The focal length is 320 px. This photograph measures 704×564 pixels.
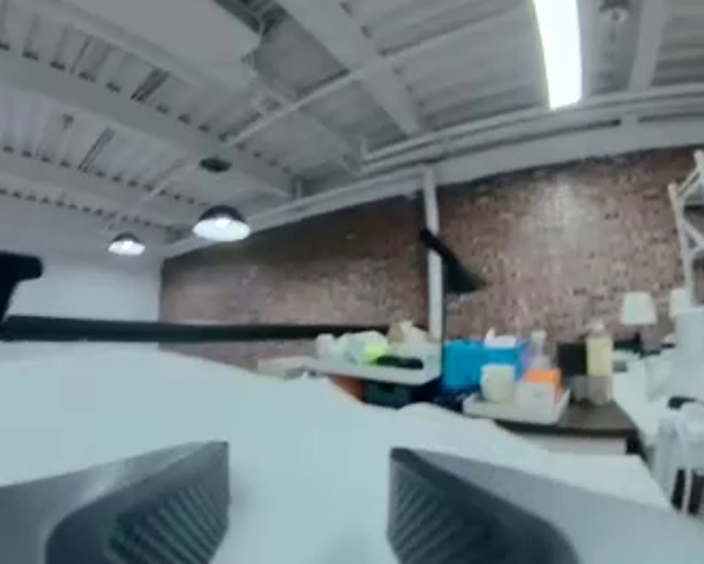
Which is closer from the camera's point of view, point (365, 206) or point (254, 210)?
point (365, 206)

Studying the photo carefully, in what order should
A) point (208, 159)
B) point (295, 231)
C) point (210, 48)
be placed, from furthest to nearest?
point (295, 231), point (208, 159), point (210, 48)

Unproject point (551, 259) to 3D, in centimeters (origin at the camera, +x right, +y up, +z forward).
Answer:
(171.1, 20.0, 258.6)

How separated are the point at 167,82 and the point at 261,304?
9.519ft

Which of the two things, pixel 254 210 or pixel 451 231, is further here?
pixel 254 210

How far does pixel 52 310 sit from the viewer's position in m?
3.903

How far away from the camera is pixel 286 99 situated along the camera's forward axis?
232.8 centimetres

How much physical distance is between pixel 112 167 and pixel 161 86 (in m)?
1.944

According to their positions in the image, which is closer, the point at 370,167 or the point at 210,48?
the point at 210,48

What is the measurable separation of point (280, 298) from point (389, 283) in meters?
1.536

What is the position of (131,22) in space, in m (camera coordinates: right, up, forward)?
(-1.219, 1.541, 1.313)

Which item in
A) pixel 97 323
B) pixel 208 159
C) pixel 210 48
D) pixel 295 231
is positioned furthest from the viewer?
pixel 295 231

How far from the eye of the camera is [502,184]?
9.402 feet

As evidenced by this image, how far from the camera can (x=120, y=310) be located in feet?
16.144

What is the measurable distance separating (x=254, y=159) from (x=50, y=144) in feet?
8.298

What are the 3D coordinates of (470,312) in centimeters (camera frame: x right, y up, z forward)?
(108.7, -27.6, 289.6)

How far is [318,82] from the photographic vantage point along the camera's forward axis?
244.6 centimetres

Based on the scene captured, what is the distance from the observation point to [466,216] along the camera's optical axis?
3013 millimetres

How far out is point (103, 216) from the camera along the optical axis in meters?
4.784

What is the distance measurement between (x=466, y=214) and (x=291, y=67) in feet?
6.607

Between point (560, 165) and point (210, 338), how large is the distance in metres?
3.098

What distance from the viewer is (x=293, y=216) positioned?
417.2cm

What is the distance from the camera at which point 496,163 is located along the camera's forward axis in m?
2.890
